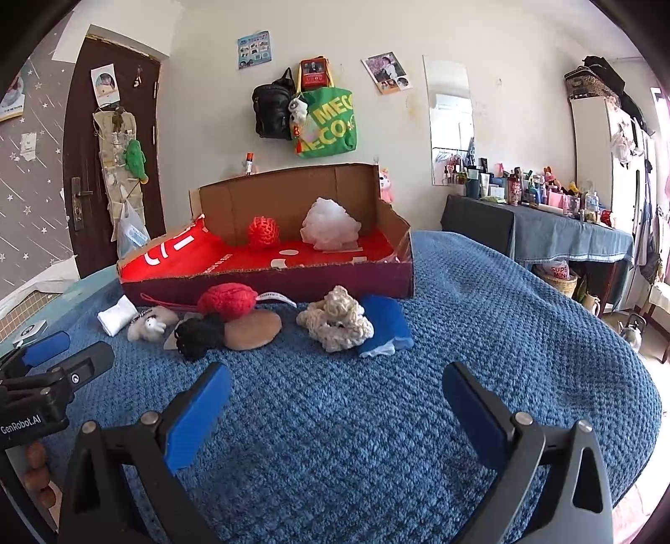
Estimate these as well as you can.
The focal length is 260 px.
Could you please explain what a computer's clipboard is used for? It temporarily holds copied or cut content so that it can be pasted somewhere else.
Which is closest to the camera between the blue folded cloth @ x=387, y=324 and the point at x=399, y=194? Format: JSON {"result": "blue folded cloth @ x=387, y=324"}
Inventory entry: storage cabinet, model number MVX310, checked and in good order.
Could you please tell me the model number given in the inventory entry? The model number in the entry is MVX310.
Is the distance from the camera to the point at x=327, y=310 greater than the distance to the point at x=411, y=106? Format: JSON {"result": false}
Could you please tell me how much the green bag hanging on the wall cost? Sorry, the photo can't show its price.
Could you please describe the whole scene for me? A room is seen past black gripper jaws with blue pads, with an open cardboard box resting on a surface covered by a textured blue cover. Several small items, including balls of yarn and a folded blue item, lie in front of the box. Behind it are a dark door, bags hanging on a pale wall, a mirror and a table crowded with bottles and other items.
Find the depth of the point at x=378, y=263. Give it in meters. A rough figure will do. Format: JSON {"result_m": 0.22}
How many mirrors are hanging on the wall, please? There is one mirror hanging on the wall.
